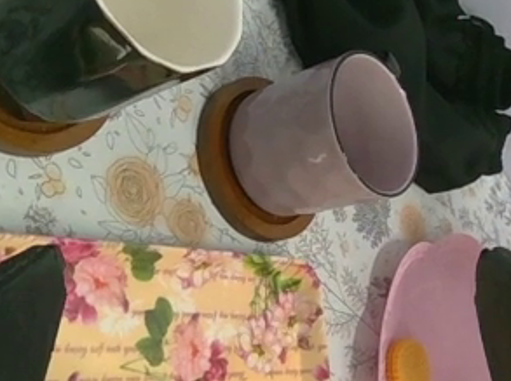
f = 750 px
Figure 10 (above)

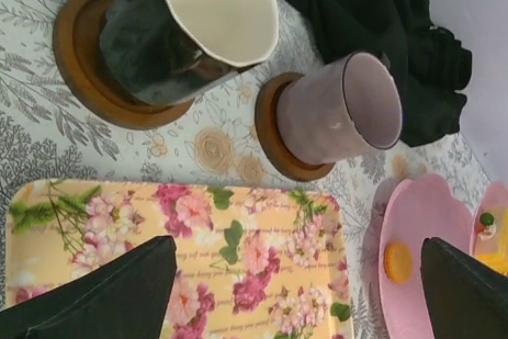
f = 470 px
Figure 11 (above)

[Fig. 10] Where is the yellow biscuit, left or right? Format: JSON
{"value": "right"}
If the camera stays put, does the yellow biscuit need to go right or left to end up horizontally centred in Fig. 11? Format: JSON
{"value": "left"}
